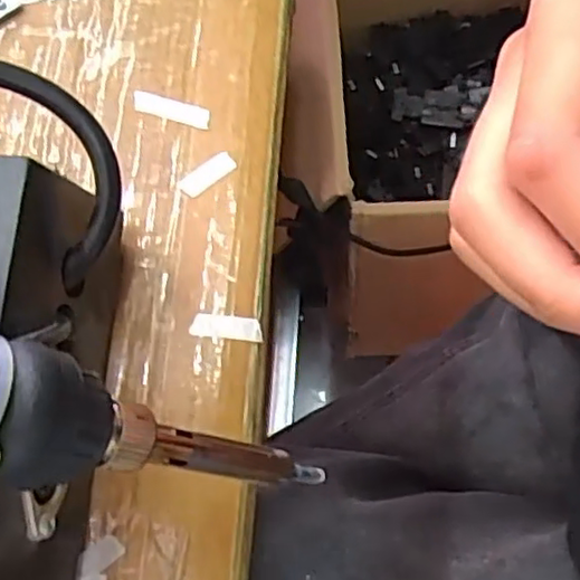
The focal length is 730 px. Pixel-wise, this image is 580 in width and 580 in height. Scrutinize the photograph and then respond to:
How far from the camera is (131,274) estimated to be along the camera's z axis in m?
0.20

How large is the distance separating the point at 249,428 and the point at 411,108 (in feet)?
2.65

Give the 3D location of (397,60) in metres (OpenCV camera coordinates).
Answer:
(0.144, -0.309, 0.977)

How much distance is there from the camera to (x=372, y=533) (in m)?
0.36

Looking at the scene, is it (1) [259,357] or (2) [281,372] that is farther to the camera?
(2) [281,372]

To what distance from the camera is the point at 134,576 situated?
173mm

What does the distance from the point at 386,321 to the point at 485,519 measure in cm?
36.8

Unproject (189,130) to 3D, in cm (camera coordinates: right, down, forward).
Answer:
(-2.9, -4.7, 21.2)

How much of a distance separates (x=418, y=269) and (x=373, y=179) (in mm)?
326

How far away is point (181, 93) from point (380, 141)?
0.76m

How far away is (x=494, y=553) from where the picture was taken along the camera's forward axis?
36.0cm

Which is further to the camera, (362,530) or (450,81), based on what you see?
(450,81)

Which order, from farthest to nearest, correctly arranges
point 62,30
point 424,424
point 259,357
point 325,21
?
point 325,21
point 424,424
point 62,30
point 259,357

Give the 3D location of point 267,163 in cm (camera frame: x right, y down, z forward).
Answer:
(-0.7, -3.7, 21.4)

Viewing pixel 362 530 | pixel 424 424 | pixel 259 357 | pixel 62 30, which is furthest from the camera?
pixel 424 424

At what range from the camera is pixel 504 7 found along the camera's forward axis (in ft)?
3.30

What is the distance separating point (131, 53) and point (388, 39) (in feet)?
2.79

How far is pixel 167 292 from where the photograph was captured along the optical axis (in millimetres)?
197

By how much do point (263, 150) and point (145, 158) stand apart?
0.112 ft

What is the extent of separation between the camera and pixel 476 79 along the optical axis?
3.099 ft

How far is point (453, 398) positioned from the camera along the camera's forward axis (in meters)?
0.42

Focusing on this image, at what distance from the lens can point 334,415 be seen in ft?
1.49

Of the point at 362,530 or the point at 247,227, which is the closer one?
the point at 247,227
